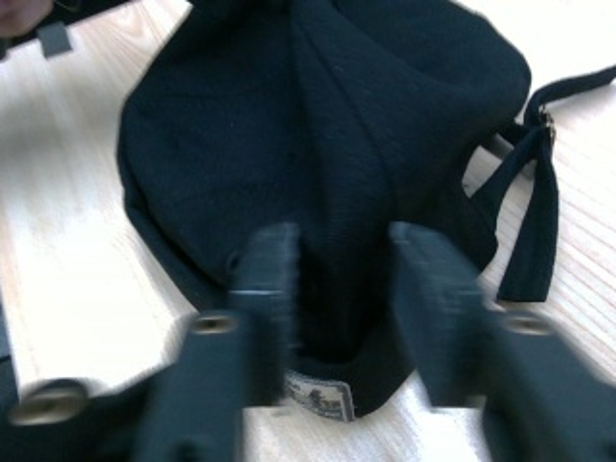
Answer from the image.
I'd like to know how much farther the spot at pixel (563, 278) is than the spot at pixel (393, 179) from where the camera is. -> 5.2cm
Now find how far the spot at pixel (466, 29) is from the spot at pixel (563, 278). -> 10.6cm
Can you measure the spot at pixel (416, 128) to the spot at pixel (393, 179)? -> 2.1cm
Along the viewing direction, how far away is the spot at pixel (437, 193)? -> 13.8cm
Which object, the spot at pixel (45, 205) or the spot at pixel (108, 318), has more distance to the camera? -> The spot at pixel (45, 205)
